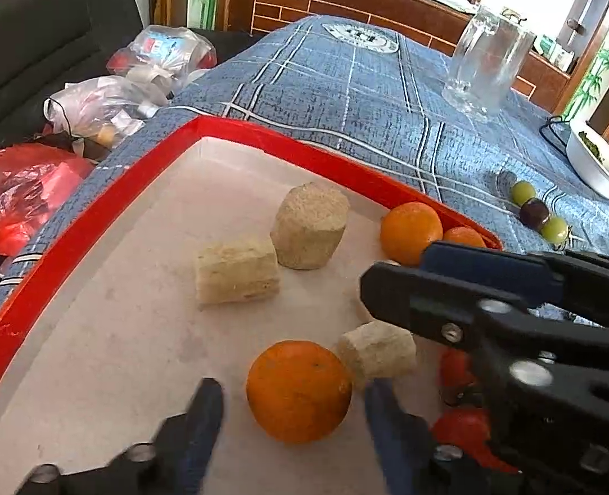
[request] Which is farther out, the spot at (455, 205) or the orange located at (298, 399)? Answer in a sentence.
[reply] Of the two, the spot at (455, 205) and the orange located at (298, 399), the farther is the spot at (455, 205).
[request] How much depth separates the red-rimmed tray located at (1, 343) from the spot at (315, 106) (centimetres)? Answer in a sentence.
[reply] Subtracting the depth of the red-rimmed tray located at (1, 343) from that of the spot at (315, 106) gives 17.8 cm.
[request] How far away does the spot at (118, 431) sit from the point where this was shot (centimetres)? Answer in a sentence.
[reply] The distance from the camera to the spot at (118, 431) is 10.0 cm.
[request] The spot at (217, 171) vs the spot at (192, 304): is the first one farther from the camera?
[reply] Yes
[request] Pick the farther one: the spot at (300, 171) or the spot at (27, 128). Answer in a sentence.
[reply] From the camera's viewpoint, the farther of the spot at (300, 171) and the spot at (27, 128) is the spot at (27, 128).
